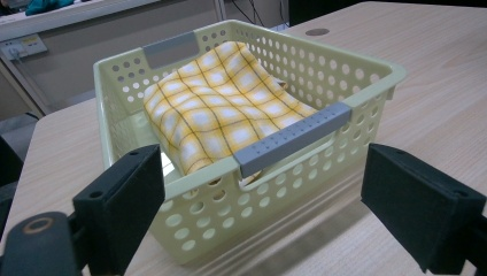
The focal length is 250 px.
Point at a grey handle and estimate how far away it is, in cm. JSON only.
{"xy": [285, 142], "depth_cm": 13.8}
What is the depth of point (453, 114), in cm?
25.5
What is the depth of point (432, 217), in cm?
6.7
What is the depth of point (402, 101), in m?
0.28
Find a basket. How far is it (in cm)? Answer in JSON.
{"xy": [342, 82], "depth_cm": 23.4}
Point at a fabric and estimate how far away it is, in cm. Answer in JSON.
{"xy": [218, 105], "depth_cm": 26.0}
